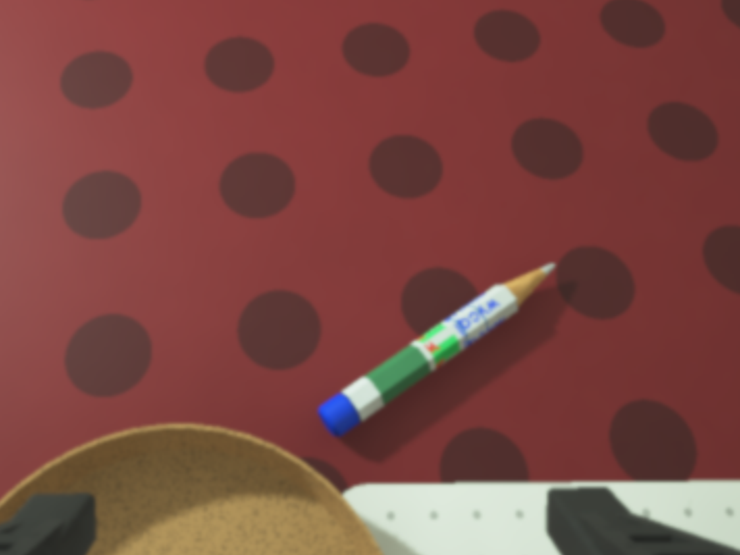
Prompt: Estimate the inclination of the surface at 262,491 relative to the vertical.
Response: 90 deg

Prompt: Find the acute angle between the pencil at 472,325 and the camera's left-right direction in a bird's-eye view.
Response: 36 deg

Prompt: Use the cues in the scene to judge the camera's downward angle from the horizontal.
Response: 67 deg

